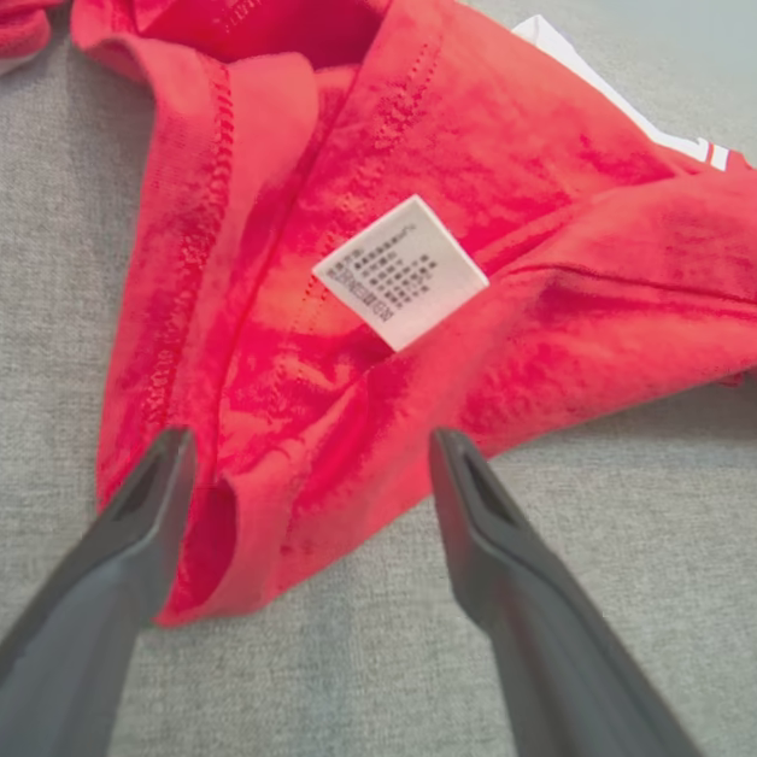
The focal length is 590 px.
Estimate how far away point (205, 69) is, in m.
0.107
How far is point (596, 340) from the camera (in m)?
0.145
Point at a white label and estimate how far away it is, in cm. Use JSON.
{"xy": [404, 275], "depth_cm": 12.5}
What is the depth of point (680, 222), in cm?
14.2
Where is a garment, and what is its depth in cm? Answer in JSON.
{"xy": [682, 273], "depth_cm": 14.5}
